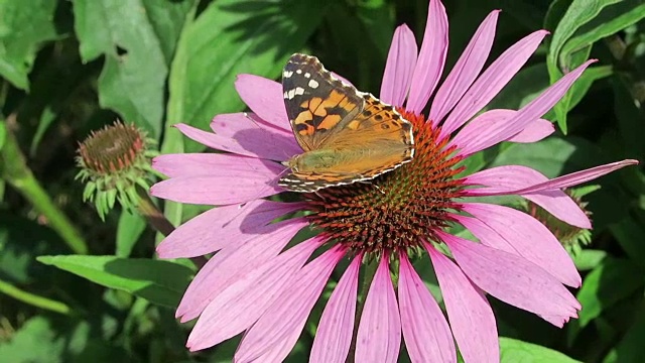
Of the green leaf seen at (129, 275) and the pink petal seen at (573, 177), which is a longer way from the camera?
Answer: the green leaf
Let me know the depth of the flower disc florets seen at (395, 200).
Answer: around 32.1 centimetres
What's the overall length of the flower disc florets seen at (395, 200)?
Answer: around 4.0 centimetres
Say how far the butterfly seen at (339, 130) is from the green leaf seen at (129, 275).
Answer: around 7.1 centimetres
